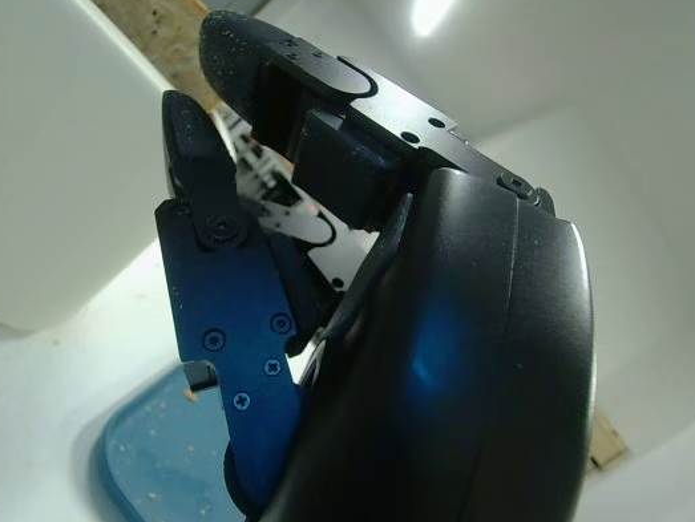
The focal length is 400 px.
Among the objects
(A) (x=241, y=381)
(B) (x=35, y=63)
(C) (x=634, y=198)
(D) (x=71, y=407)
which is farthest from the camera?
(C) (x=634, y=198)

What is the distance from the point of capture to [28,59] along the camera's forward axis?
0.493ft

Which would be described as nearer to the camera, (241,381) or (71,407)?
(241,381)

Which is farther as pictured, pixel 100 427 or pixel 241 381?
pixel 100 427

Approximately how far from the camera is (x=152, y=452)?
232 millimetres

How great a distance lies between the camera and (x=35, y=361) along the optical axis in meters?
0.210

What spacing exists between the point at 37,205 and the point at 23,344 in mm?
86

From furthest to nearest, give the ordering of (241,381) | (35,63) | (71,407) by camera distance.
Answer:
(71,407), (35,63), (241,381)

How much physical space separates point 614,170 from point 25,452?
10.493ft

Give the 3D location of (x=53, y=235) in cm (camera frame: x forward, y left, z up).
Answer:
(19.4, 15.2, 1.3)

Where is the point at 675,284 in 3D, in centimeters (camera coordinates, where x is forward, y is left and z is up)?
(277.8, -212.6, -15.6)

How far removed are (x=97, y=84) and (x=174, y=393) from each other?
0.211 metres

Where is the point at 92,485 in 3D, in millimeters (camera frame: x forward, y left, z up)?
(194, 132, -117)

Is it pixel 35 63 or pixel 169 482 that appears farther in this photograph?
pixel 169 482

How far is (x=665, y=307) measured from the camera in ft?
9.206

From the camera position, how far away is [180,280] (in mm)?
76

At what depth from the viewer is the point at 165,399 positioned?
10.66 inches

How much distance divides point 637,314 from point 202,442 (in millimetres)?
3289

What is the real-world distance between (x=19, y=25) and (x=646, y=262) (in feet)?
11.053

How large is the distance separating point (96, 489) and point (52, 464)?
26 millimetres

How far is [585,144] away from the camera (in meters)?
2.724

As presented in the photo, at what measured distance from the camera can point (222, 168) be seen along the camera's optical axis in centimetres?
8.9

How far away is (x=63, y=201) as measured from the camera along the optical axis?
0.611 feet
